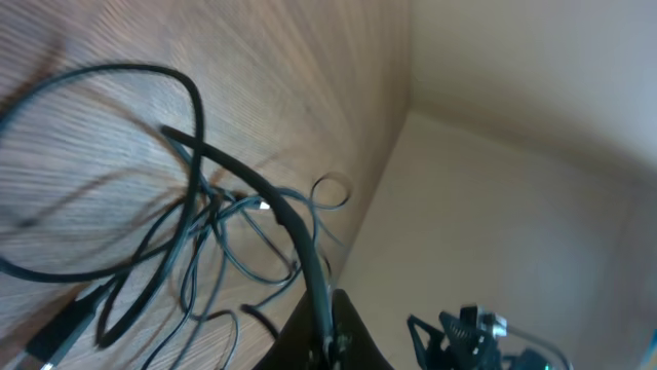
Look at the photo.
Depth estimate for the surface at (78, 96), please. ~129 millimetres
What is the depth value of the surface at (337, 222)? ~670 millimetres
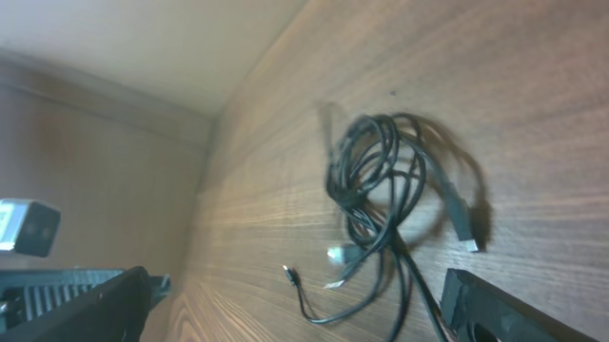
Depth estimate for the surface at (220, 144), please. ~851 millimetres
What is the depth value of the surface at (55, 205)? ~817 millimetres
